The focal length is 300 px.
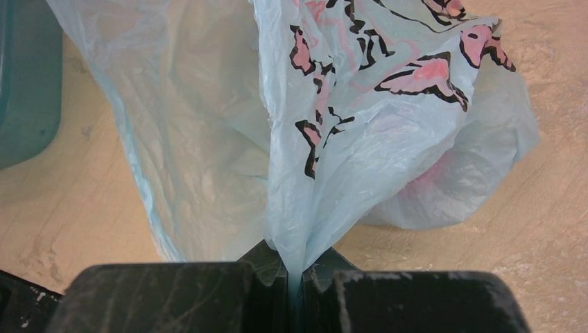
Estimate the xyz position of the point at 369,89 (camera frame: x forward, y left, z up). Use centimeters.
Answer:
(13.3, -3.1, 3.6)

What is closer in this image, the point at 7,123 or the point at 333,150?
the point at 333,150

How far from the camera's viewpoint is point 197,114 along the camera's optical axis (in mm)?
300

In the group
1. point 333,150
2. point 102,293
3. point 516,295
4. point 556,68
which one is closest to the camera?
point 102,293

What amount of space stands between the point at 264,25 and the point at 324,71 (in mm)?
30

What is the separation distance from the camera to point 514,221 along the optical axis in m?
0.250

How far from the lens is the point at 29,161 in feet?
1.193

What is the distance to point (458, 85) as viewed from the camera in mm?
136

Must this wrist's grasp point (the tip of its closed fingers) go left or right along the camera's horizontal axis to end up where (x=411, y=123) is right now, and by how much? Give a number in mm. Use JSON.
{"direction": "right", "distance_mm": 44}

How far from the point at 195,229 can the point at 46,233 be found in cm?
19.3

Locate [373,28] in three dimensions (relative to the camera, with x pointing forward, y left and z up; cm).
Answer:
(16.6, -4.1, 7.9)

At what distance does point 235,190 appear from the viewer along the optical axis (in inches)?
11.68

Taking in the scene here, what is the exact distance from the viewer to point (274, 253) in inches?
3.57

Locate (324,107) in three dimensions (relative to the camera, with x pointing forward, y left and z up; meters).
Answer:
(0.115, -0.009, 0.024)

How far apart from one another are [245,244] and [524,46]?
317mm

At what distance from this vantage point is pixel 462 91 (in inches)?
5.29

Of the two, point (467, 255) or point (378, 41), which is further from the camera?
point (467, 255)

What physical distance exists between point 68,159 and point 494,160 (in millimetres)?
433

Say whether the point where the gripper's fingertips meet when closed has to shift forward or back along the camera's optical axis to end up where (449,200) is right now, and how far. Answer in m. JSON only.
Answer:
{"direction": "forward", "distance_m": 0.070}

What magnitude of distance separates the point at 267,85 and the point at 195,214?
22.5 centimetres

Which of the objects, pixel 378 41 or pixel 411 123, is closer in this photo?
pixel 411 123

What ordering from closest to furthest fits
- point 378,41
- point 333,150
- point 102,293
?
point 102,293, point 333,150, point 378,41

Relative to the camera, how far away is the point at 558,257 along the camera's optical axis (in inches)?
9.43

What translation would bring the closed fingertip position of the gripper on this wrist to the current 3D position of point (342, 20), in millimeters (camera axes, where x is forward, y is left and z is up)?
(12, -25, 106)

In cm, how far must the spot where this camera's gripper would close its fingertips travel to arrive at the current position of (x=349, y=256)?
14.1

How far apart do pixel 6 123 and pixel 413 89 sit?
1.163 feet

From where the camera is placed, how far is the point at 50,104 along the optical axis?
348 mm
